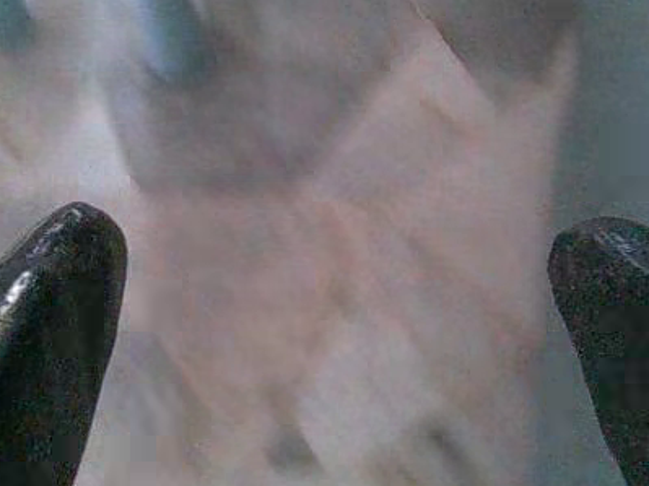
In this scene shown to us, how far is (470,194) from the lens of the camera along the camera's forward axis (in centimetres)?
84.0

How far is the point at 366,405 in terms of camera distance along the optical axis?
754 millimetres

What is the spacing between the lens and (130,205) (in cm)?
81.9

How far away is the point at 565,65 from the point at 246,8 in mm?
447

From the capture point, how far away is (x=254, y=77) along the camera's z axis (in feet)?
2.887

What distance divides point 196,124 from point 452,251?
366 millimetres

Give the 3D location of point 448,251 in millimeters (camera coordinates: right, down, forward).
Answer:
(149, 8, 817)

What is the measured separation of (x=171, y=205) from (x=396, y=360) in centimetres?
33.0

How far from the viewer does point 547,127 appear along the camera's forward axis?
870mm

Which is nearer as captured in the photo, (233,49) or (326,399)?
(326,399)

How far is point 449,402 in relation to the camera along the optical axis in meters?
0.759

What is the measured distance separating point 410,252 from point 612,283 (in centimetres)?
73.0

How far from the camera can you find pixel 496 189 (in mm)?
843

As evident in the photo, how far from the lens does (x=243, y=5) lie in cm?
91.9

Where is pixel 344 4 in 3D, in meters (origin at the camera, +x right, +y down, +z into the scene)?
(0.028, -0.342, 0.923)

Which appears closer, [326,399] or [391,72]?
[326,399]

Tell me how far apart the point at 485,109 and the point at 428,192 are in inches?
5.66

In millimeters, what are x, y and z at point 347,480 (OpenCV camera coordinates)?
(23, 251, 728)

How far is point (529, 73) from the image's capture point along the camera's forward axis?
89.4 cm

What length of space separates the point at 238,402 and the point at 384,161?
1.132 feet
